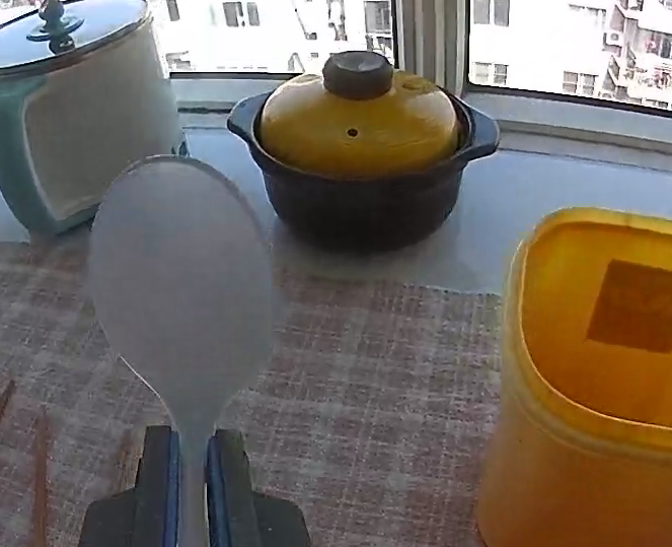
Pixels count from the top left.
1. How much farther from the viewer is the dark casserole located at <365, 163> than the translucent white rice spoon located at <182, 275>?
26.3 cm
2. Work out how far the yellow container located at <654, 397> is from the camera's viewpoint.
30.5 cm
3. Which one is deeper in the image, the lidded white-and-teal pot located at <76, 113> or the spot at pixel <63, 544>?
the lidded white-and-teal pot located at <76, 113>
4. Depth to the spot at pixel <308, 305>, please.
41.7 cm
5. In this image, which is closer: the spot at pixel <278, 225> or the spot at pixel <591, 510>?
the spot at pixel <591, 510>
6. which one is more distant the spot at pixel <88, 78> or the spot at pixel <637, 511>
the spot at pixel <88, 78>
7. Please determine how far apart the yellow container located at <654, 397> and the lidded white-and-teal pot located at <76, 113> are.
43.1 cm
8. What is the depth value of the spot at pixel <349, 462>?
33.0 cm
